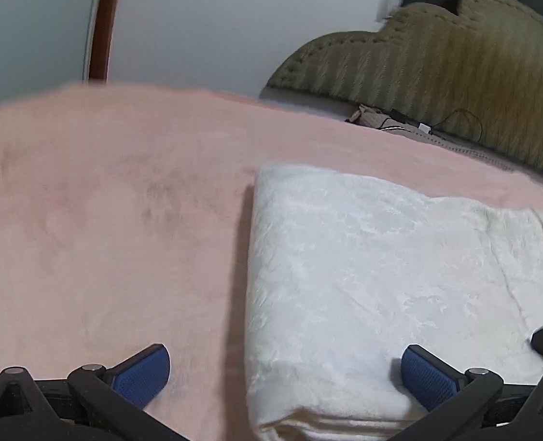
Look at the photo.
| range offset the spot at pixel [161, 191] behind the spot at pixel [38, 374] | 0.177 meters |
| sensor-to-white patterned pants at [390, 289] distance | 0.198 meters |
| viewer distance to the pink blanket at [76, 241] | 0.227 meters |
